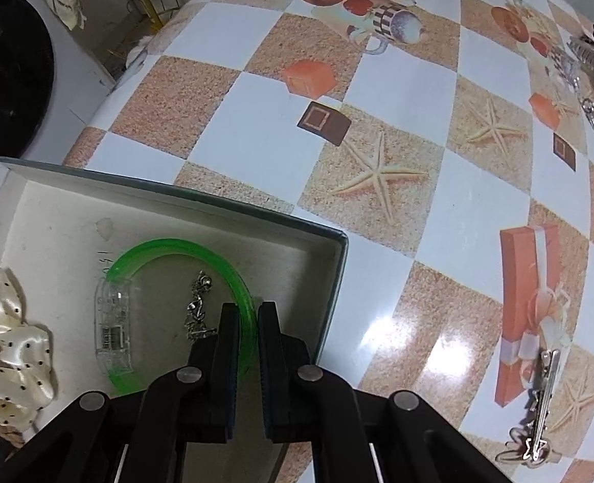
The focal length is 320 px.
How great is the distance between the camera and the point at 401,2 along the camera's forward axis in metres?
0.186

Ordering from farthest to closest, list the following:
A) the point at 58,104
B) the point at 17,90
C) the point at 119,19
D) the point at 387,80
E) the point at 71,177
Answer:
1. the point at 119,19
2. the point at 58,104
3. the point at 17,90
4. the point at 387,80
5. the point at 71,177

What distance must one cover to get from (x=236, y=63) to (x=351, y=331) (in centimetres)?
16.5

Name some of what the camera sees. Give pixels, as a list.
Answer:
- green bangle (238, 284)

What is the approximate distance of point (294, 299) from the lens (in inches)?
5.38

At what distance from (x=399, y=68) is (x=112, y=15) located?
3.933 feet

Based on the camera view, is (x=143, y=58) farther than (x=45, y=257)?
Yes

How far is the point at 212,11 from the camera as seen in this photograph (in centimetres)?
18.4

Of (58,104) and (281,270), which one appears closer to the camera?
(281,270)

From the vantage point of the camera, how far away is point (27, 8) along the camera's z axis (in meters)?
0.357

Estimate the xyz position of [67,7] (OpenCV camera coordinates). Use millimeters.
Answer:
(-494, -541, 419)

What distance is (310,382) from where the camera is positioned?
75 millimetres

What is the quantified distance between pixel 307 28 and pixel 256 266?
16.1 cm

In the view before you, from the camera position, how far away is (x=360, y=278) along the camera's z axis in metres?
0.142

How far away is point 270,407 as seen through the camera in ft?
0.230

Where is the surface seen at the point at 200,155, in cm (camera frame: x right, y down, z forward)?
(-5.0, -4.6, 15.6)

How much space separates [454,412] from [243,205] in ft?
0.461

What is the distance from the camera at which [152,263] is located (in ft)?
0.454
